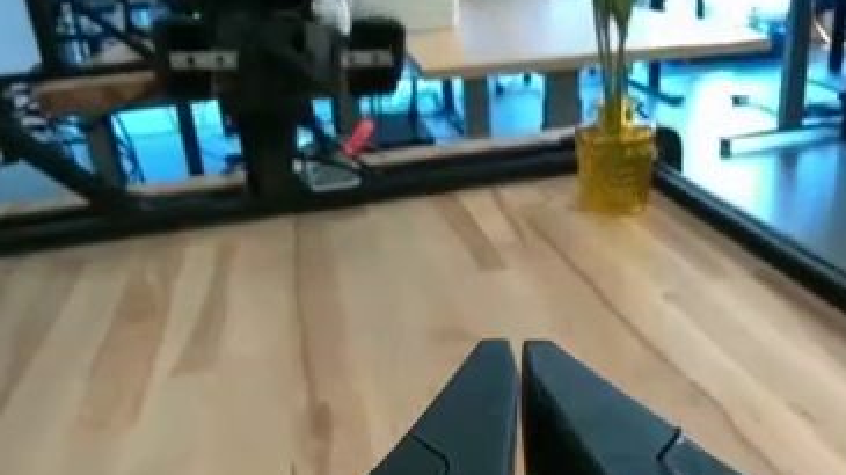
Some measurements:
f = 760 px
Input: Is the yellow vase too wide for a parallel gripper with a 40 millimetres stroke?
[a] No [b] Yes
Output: b
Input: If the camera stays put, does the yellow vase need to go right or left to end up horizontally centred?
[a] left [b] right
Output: a
